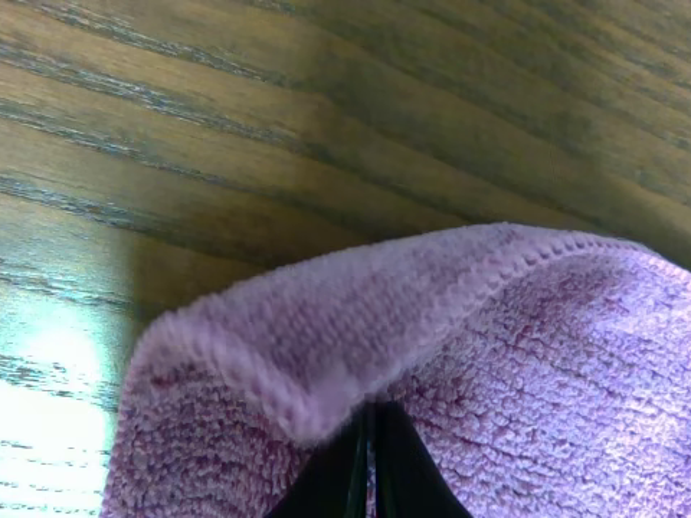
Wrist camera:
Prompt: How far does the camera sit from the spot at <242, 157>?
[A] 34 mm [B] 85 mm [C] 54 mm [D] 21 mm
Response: B

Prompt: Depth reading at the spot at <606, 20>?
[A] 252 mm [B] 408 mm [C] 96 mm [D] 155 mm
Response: C

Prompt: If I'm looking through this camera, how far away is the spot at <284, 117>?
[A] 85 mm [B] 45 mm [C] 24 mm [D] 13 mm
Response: A

